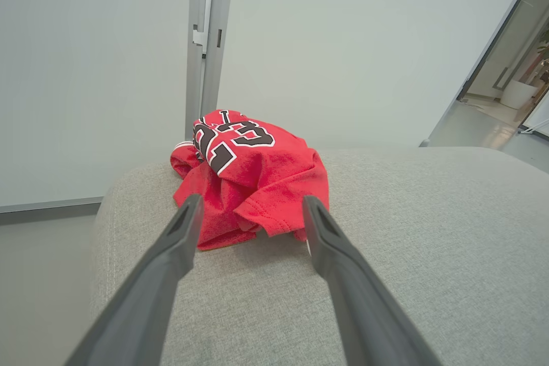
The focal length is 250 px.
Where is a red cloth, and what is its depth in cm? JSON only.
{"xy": [263, 170], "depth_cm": 21.7}
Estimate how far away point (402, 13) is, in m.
0.638
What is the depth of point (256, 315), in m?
0.199
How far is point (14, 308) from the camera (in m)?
0.464
